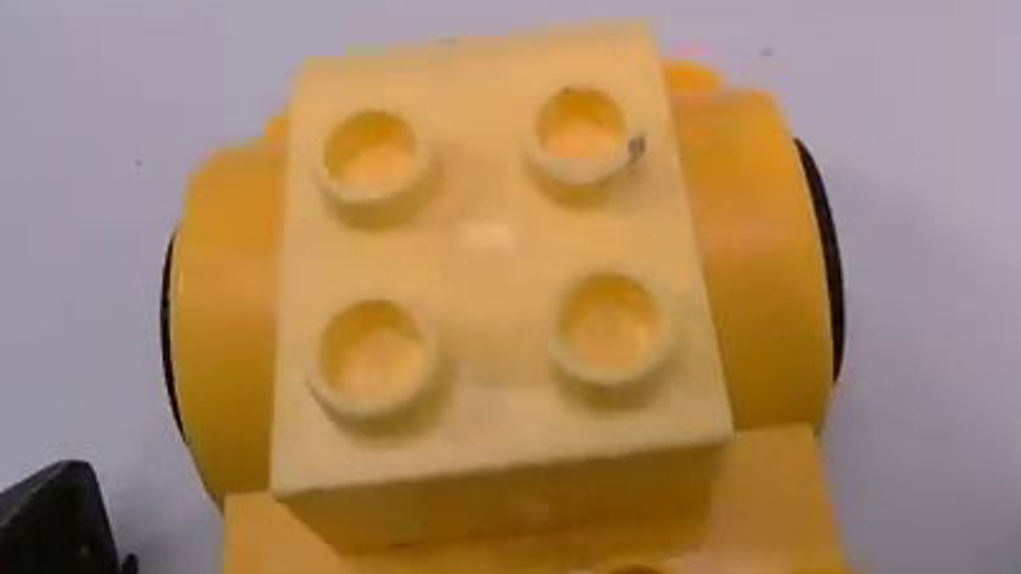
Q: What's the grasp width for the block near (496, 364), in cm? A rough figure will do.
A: 3 cm
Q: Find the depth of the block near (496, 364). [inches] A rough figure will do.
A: 3 in
